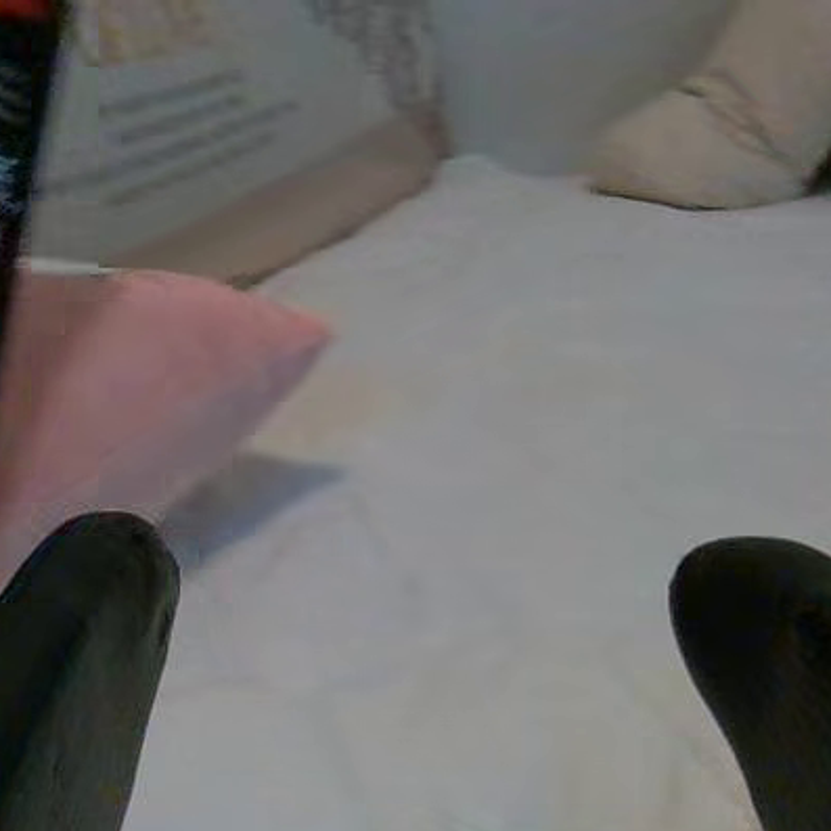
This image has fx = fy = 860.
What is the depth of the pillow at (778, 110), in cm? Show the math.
Physical size ≈ 17.4 cm
Endpoints: (716, 45), (824, 158)
Size in the image = √((824 - 716)² + (158 - 45)²) = 156 px
Distance from the camera = focal length × physical size / size in the image = 860 × 17.4 / 156 = 95.9 cm
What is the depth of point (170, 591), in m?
0.105
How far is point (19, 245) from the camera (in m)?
0.255
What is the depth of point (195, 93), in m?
0.744
